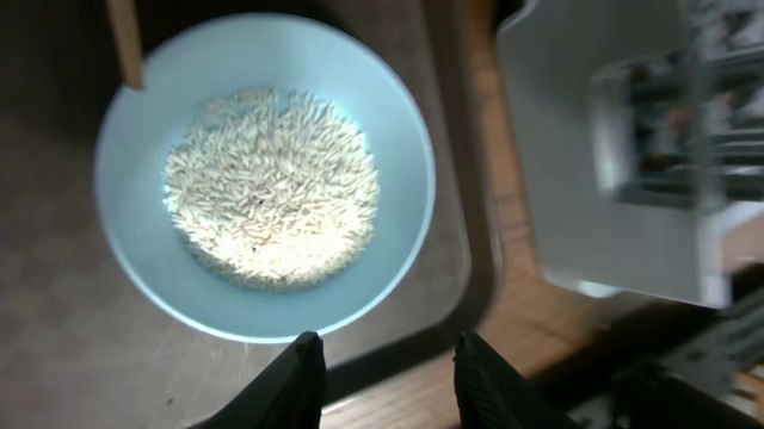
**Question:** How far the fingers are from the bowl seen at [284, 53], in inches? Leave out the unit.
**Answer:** 4.7

